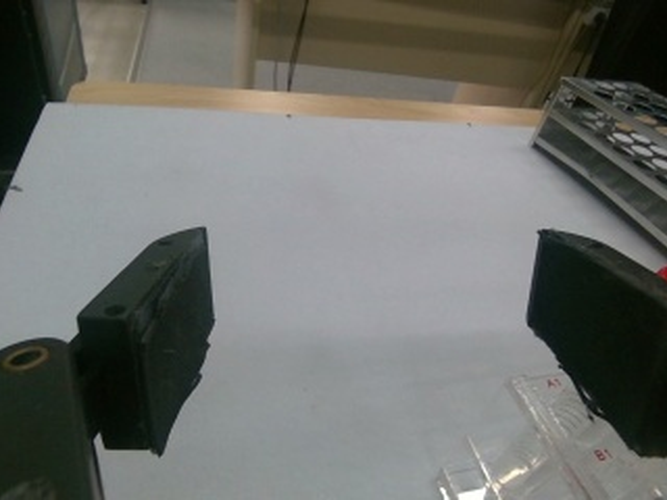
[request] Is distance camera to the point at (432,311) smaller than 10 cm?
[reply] No.
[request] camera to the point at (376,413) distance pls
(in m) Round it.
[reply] ~0.21 m.
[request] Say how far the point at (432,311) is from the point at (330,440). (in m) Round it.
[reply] ~0.10 m.
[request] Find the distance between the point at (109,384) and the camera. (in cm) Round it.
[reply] ~7 cm.
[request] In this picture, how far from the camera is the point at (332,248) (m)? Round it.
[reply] ~0.29 m.
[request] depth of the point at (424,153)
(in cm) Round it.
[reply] ~42 cm.
